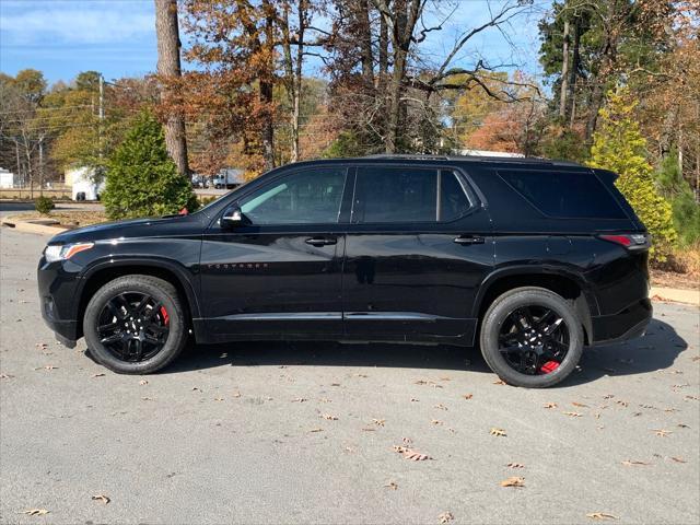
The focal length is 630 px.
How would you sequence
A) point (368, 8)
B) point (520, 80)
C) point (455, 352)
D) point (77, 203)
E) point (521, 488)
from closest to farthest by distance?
point (521, 488) < point (455, 352) < point (368, 8) < point (520, 80) < point (77, 203)

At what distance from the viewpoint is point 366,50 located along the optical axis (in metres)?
17.3

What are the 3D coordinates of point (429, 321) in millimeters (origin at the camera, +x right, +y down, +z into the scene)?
(660, 487, 5281)

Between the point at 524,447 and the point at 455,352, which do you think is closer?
the point at 524,447

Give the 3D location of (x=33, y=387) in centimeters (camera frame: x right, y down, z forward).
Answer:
(-253, 100, 507)

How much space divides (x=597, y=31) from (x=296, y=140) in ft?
60.2

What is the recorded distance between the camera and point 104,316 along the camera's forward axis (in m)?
5.34

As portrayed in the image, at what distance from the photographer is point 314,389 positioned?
204 inches

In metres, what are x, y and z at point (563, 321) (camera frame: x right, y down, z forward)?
(1.80, 0.49, 5.33)

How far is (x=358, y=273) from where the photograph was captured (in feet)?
17.2

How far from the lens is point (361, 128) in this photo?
15750mm

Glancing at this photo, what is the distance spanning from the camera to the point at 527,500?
11.7 feet

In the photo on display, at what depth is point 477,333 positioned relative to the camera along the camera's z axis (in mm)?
5480

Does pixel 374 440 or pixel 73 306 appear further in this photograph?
pixel 73 306

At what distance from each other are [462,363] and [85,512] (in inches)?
147

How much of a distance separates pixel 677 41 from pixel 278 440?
761 inches

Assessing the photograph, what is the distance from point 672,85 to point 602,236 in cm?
1456

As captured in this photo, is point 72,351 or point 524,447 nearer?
point 524,447

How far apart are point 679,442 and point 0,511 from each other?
4300mm

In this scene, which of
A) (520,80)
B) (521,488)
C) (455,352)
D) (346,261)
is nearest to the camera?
(521,488)

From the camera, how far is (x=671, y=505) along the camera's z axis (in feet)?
11.9

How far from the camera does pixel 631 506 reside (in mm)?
3561

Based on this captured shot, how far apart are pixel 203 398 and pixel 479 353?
2.88 metres
